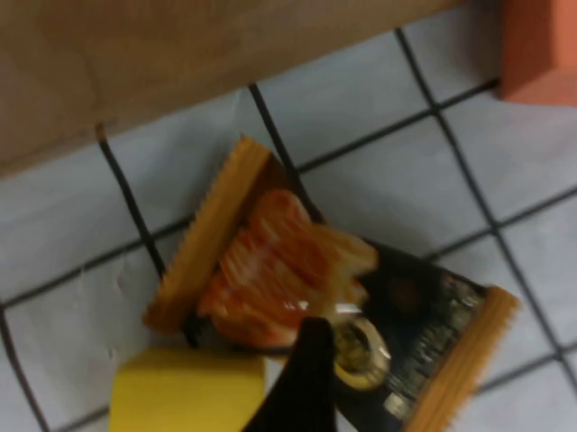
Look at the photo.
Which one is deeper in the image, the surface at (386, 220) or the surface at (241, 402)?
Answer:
the surface at (386, 220)
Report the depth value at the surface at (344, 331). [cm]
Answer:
14.9 centimetres
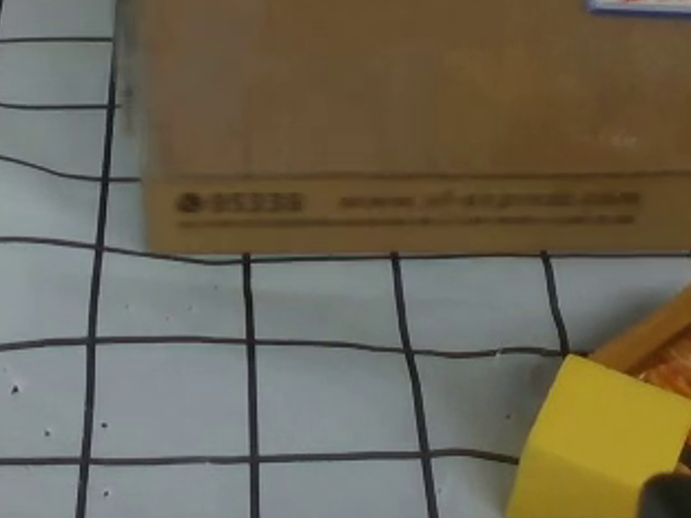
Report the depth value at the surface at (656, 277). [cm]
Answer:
44.4 centimetres
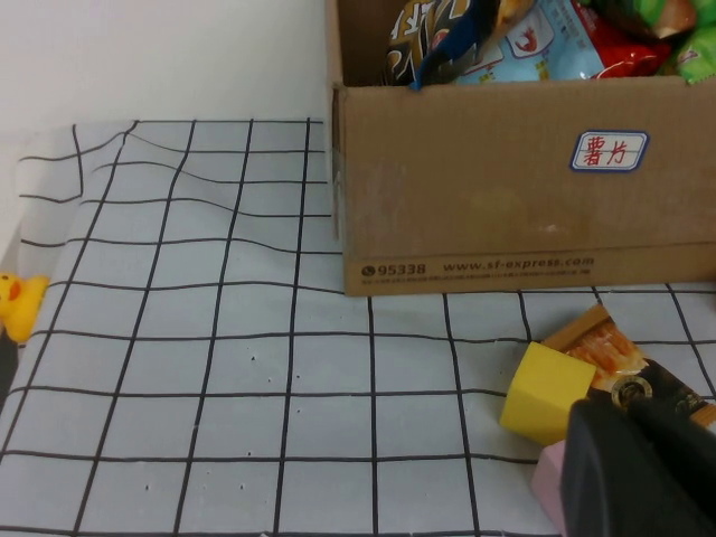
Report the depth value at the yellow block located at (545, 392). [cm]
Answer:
34.6 centimetres
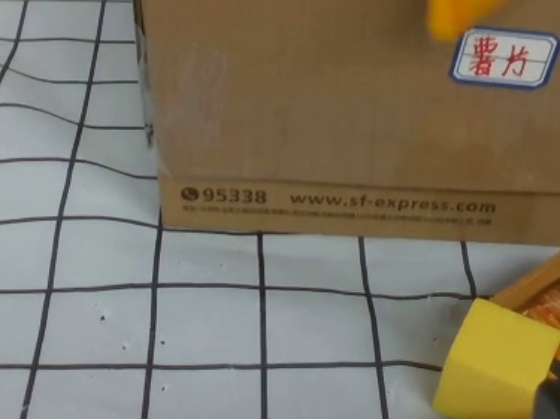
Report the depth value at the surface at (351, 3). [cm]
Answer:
33.7 centimetres
